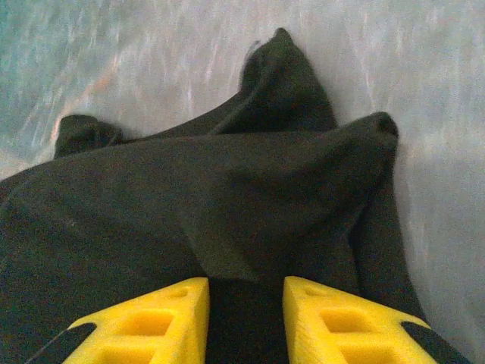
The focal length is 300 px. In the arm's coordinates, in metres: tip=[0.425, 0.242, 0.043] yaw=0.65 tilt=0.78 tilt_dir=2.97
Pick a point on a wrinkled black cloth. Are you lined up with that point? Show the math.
Wrinkled black cloth: pixel (255, 193)
Going straight down, the gripper lands at: (246, 291)
Offset right in the image ≈ 0.006 m
Offset up in the image ≈ 0.031 m
Image right, in the arm's axes = (cos(yaw), sin(yaw)) = (cos(0.65), sin(0.65)) = (0.796, 0.605)
Image up, in the arm's axes = (-sin(yaw), cos(yaw)) = (-0.605, 0.796)
Move = offset right · image right + offset up · image up = 0.006 · (0.796, 0.605) + 0.031 · (-0.605, 0.796) = (-0.014, 0.028) m
Target = tip + move = (0.425, 0.242) + (-0.014, 0.028) = (0.411, 0.270) m
Distance to move = √((-0.014)² + 0.028²) = 0.031 m
Lined up (within 0.02 m)? 0.031 ≥ 0.02, so no
